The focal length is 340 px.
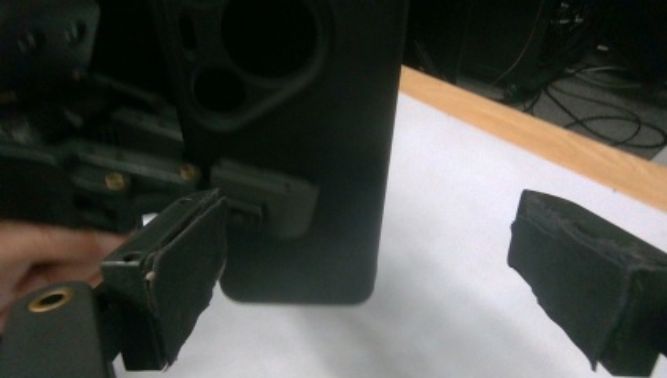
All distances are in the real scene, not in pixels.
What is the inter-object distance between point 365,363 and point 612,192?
29.1 centimetres

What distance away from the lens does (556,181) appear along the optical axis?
34.9cm

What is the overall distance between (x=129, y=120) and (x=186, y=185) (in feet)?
0.161

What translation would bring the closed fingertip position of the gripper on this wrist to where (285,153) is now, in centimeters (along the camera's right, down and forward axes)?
(-2.4, -1.8, 0.1)

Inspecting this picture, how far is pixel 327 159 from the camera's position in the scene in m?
0.115

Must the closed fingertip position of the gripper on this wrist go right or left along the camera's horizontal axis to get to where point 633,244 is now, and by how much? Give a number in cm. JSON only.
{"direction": "right", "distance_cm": 4.3}

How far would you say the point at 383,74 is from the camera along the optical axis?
0.330 ft

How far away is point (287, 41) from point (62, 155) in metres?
0.081

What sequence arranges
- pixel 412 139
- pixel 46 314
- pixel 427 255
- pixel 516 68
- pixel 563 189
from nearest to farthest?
pixel 46 314 → pixel 427 255 → pixel 563 189 → pixel 412 139 → pixel 516 68

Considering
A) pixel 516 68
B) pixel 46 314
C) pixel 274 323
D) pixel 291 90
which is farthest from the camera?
pixel 516 68

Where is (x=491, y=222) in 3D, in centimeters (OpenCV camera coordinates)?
(14.9, 3.2, 32.0)

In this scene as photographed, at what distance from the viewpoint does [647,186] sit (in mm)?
357

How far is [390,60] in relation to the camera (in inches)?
3.91

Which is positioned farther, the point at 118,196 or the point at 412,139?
the point at 412,139

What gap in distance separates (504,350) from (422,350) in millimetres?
57

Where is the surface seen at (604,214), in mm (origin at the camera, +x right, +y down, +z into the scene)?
(251, 25, 313)

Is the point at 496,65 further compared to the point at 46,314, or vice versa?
the point at 496,65

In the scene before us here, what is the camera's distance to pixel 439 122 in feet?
1.465

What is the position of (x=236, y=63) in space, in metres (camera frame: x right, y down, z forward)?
(-0.028, -0.036, 0.098)

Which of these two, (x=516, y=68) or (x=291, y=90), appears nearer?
(x=291, y=90)

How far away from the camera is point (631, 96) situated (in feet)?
4.880

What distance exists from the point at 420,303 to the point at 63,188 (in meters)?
0.243

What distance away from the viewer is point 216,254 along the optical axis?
83mm

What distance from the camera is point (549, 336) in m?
0.243

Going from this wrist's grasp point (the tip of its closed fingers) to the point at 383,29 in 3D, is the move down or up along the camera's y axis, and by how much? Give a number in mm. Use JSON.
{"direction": "up", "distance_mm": 51}

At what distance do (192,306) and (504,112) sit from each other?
506 mm

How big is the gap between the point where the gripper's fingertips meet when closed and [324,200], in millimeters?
17
